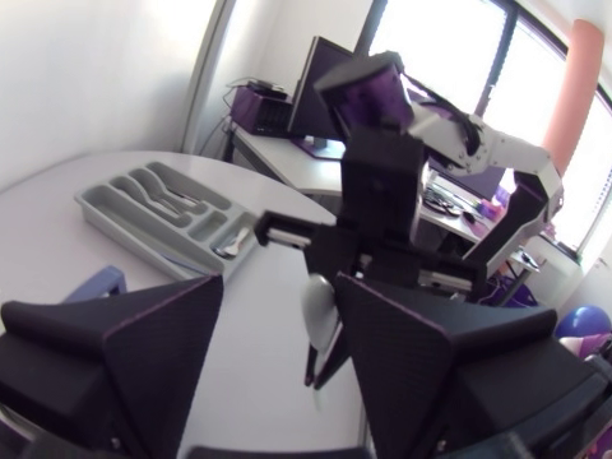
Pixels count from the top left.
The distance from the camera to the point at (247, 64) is 1687 millimeters.
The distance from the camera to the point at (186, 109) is 837 millimeters.
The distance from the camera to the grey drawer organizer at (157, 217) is 509 millimeters.
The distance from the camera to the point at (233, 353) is 405 millimeters.
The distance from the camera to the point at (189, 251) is 518 millimeters.
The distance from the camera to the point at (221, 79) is 1440 millimeters.
